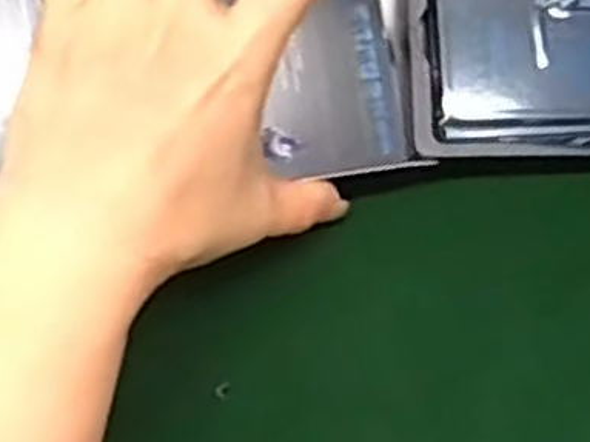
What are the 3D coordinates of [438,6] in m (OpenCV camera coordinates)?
(0.054, -0.080, 0.395)

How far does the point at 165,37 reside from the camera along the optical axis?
318mm

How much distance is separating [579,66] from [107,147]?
7.54 inches

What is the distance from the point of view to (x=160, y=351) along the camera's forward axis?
37.7 centimetres

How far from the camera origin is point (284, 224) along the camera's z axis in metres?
0.360

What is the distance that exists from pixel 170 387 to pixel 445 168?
0.129 metres

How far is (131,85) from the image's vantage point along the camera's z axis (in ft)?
1.024

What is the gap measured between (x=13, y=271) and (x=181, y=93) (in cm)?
7.2

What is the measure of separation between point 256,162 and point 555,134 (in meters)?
0.124

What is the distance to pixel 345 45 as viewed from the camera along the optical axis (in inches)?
14.68

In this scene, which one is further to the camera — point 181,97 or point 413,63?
point 413,63

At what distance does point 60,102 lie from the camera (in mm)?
311

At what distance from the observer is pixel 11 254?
0.943 feet

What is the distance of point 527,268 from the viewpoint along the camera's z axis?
395mm

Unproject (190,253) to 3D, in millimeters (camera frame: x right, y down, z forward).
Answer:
(-32, 10, 317)

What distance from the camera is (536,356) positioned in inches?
15.27

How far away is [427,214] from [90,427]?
0.159 m

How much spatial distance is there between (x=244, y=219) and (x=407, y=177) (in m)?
0.080

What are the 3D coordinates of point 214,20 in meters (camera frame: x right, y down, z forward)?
(-0.024, -0.061, 0.320)

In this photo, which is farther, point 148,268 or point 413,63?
point 413,63

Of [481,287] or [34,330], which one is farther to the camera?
[481,287]
